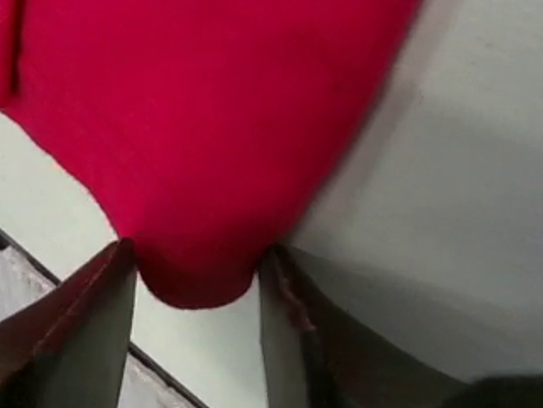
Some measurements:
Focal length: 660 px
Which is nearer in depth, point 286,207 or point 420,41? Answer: point 420,41
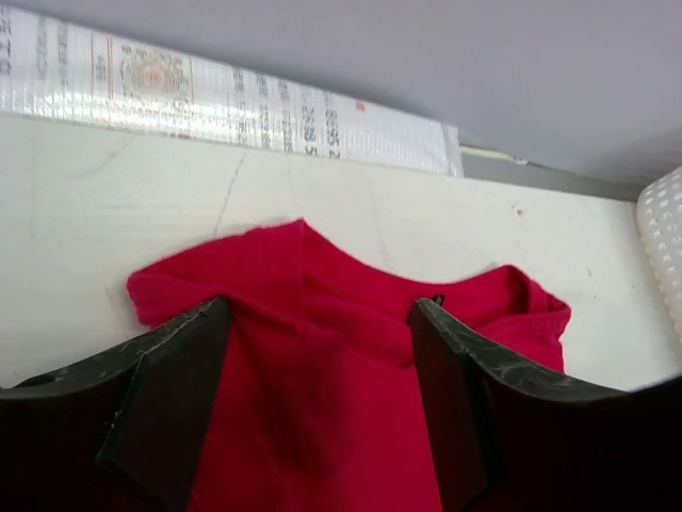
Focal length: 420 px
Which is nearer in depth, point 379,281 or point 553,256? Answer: point 379,281
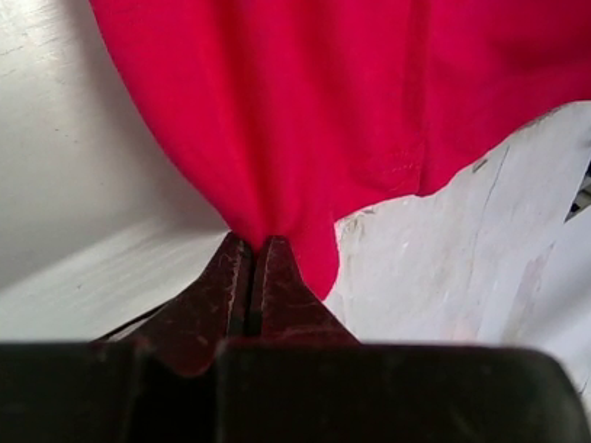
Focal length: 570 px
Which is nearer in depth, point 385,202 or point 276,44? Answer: point 276,44
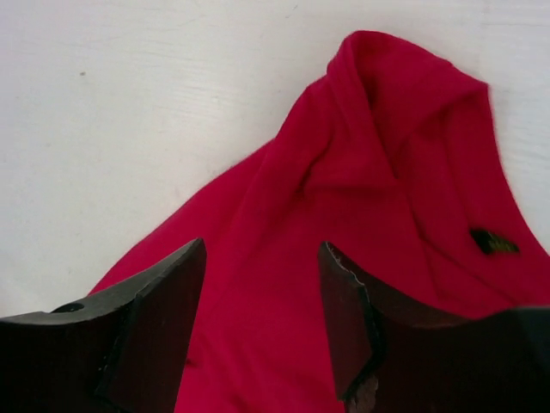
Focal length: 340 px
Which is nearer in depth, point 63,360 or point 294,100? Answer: point 63,360
